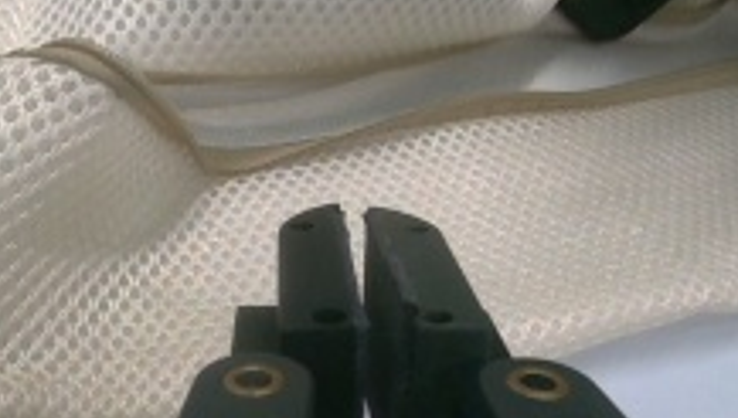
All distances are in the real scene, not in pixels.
What's the spatial distance between the spot at [702, 372] and the spot at [651, 175]?
Answer: 5.9 centimeters
distance camera the spot at [569, 120]
Answer: 21.8 centimeters
How far does the camera sit from the spot at [702, 372]?
Answer: 18.1 centimeters
Depth check: which is nearer the camera, the spot at [79, 215] or the spot at [579, 178]?
Answer: the spot at [79, 215]
From where the camera is, is the spot at [103, 395] the more distant one compared to the spot at [593, 259]?
Answer: no
